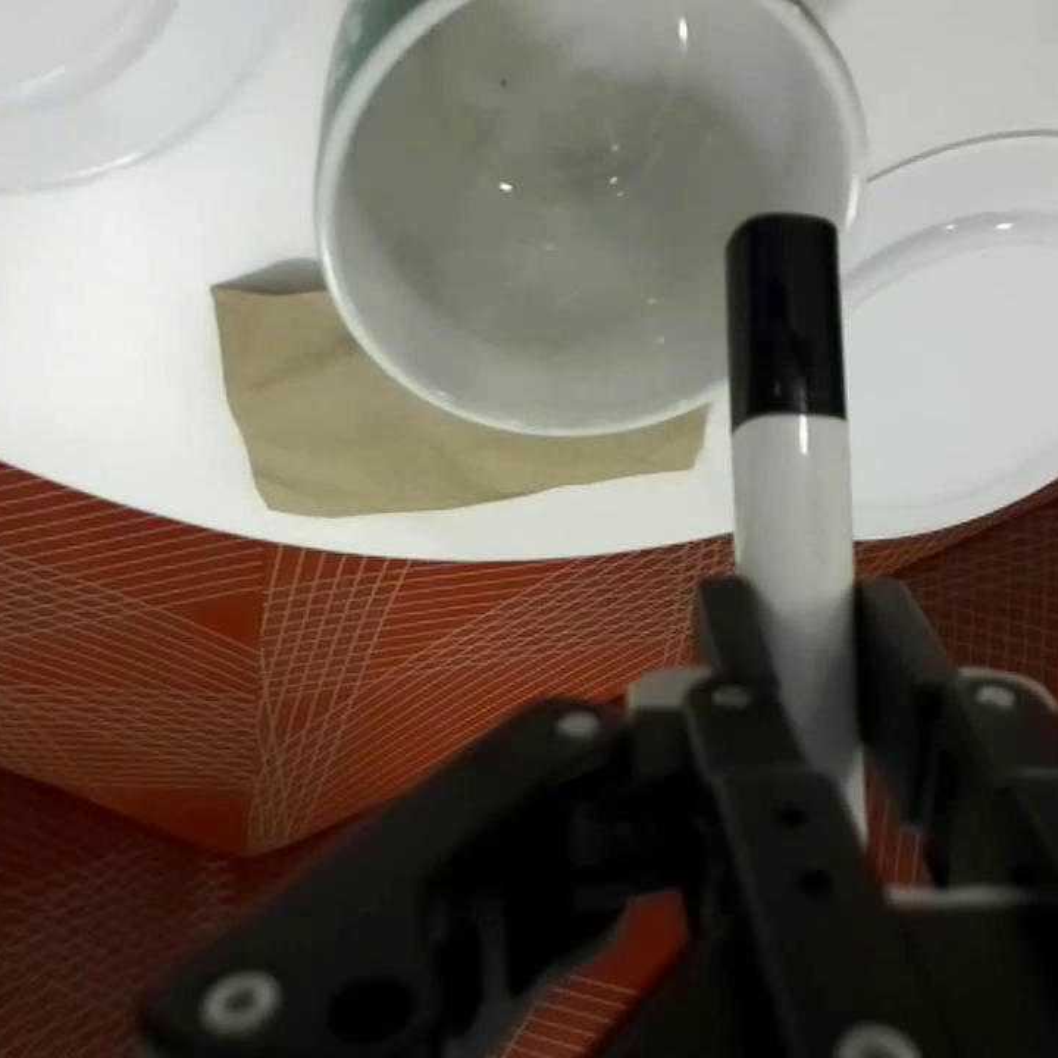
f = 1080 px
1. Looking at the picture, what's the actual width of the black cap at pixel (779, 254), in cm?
around 1.8 centimetres
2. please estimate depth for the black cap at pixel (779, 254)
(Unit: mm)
around 173 millimetres
